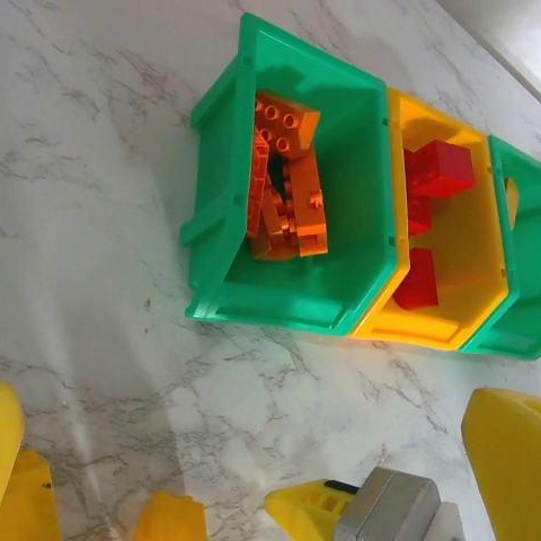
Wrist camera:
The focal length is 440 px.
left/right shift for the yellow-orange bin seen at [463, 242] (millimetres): right by 183
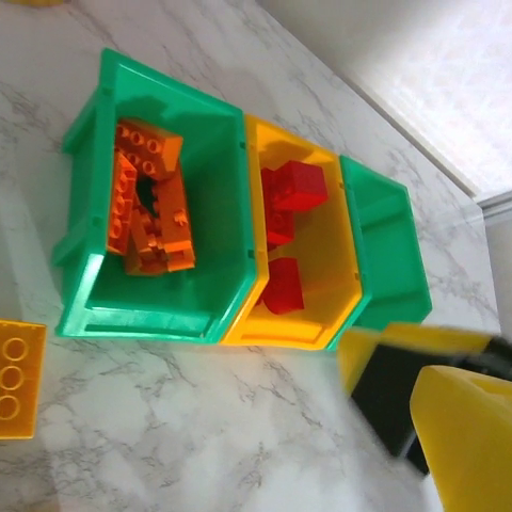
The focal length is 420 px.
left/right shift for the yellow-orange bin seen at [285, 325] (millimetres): right by 67
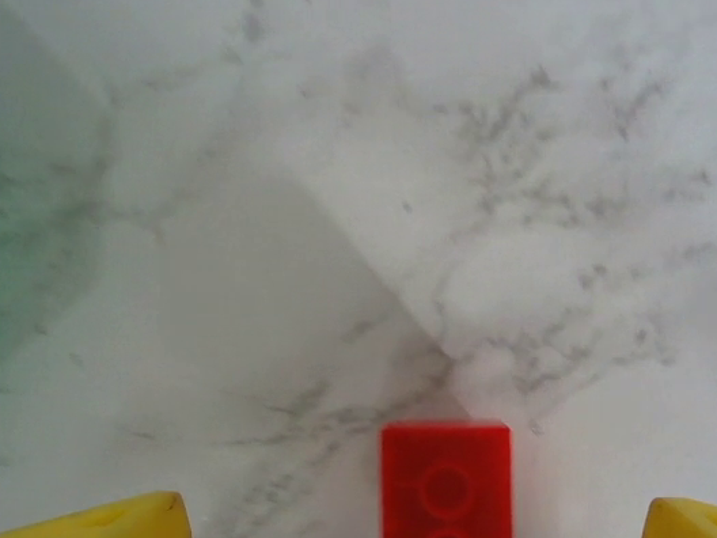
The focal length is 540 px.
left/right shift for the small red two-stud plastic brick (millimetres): right by 7
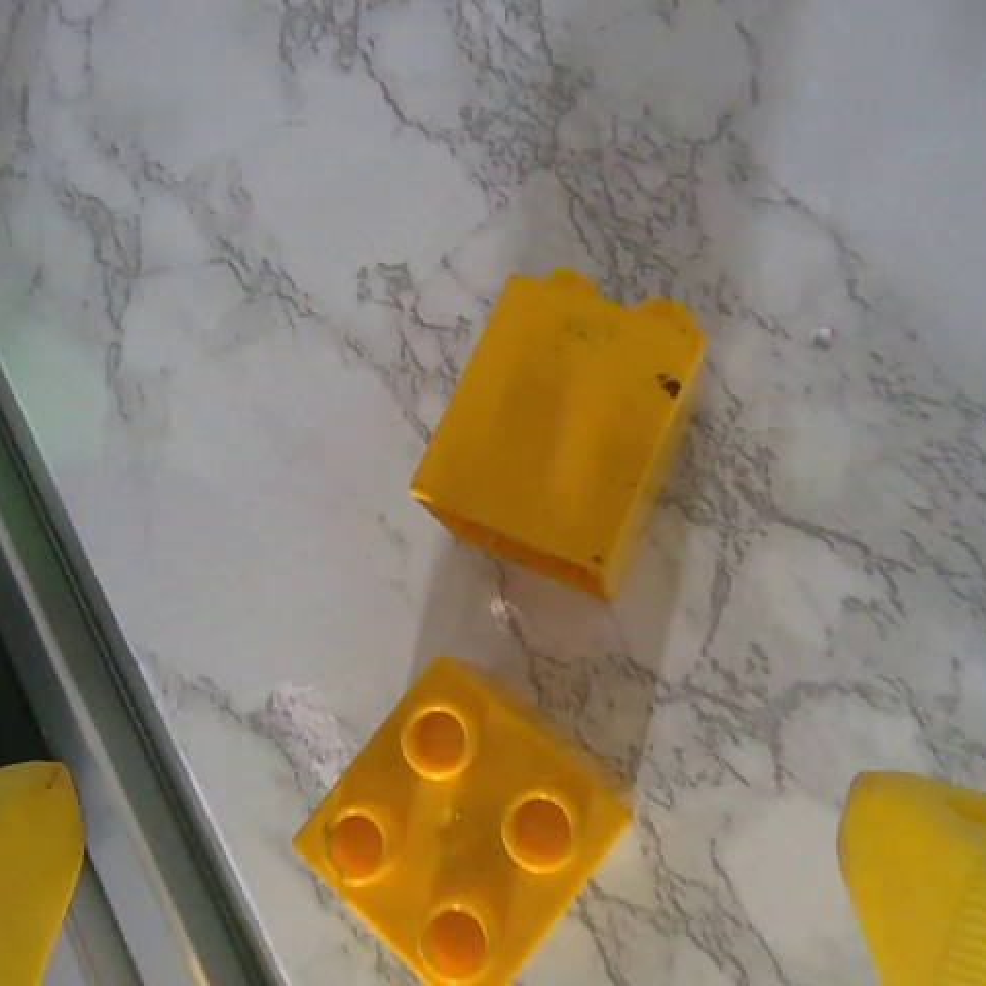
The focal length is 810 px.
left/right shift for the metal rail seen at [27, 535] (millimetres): left by 93
